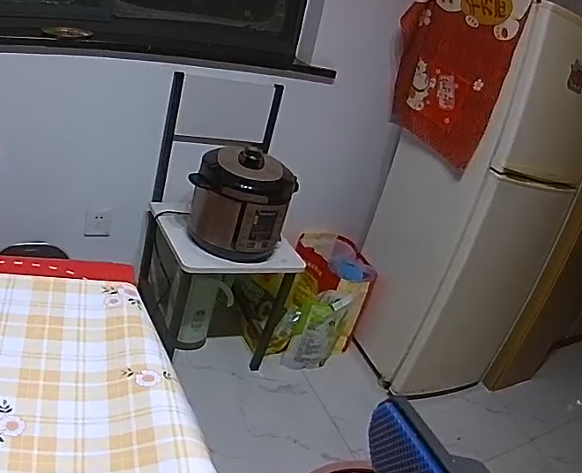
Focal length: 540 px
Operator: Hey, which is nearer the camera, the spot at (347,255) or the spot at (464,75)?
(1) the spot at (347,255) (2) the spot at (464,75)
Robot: (2) the spot at (464,75)
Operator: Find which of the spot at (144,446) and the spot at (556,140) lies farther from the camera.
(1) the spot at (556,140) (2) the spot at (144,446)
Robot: (1) the spot at (556,140)
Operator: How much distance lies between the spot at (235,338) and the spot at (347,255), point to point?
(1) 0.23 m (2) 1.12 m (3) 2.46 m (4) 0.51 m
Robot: (4) 0.51 m
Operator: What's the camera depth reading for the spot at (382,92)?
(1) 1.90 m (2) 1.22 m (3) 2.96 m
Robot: (1) 1.90 m
